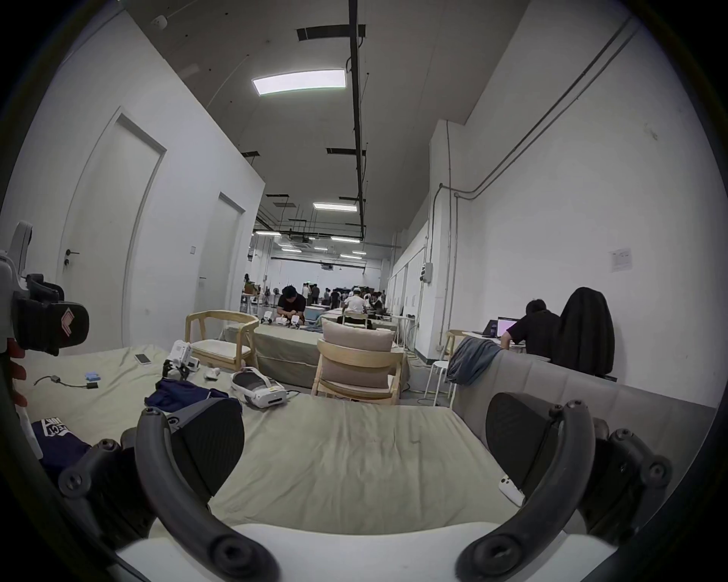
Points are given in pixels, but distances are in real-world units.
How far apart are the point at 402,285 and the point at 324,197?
201.59 inches

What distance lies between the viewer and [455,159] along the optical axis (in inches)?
150.89

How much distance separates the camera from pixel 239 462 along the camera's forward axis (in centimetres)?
40.6

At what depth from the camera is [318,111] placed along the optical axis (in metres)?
3.920

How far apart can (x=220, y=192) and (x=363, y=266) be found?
5723mm

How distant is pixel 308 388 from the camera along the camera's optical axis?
80.20 inches

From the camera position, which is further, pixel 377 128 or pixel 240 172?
pixel 377 128

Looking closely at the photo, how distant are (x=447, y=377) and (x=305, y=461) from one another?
69.8cm

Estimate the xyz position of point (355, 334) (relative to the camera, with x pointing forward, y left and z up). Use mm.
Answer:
(1159, 50, -236)

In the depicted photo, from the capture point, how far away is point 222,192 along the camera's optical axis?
2592 millimetres

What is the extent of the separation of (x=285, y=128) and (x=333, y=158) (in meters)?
1.864

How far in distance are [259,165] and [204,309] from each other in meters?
6.082

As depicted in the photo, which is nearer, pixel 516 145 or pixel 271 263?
pixel 516 145

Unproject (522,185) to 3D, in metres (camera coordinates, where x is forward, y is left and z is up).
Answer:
(2.112, -2.087, 1.403)

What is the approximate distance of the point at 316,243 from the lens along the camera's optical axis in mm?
7939

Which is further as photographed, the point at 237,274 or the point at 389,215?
the point at 389,215

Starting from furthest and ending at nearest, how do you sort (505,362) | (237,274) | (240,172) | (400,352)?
(237,274) > (240,172) > (400,352) > (505,362)

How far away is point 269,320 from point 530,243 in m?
3.547

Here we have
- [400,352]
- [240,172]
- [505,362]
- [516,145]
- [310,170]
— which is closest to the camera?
[505,362]

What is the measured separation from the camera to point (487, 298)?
303.2 cm

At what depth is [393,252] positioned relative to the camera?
7.939 meters

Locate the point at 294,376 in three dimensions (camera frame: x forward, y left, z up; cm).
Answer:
(203.4, 71.2, -86.7)

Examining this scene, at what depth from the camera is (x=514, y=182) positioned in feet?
7.513
